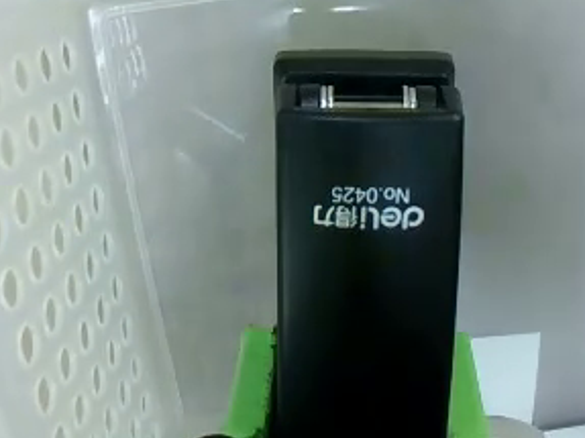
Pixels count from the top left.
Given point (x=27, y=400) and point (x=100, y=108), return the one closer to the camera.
Point (x=27, y=400)
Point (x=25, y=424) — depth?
About 13.9 cm
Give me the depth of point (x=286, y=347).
About 12.6 cm
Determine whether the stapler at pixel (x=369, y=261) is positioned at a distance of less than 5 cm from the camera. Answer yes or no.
No
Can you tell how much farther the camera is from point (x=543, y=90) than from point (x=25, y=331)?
About 3.9 cm
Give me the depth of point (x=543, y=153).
About 18.8 cm
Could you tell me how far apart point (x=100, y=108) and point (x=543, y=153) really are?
About 11.7 cm
